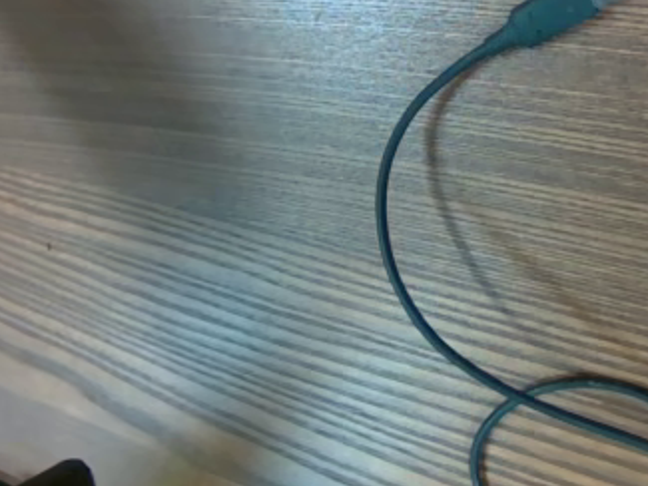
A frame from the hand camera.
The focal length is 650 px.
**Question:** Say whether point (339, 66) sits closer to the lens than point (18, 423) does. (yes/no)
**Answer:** yes

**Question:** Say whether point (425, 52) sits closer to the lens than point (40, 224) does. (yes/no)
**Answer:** yes

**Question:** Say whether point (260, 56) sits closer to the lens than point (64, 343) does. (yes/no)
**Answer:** yes

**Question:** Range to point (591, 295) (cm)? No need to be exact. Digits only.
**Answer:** 23

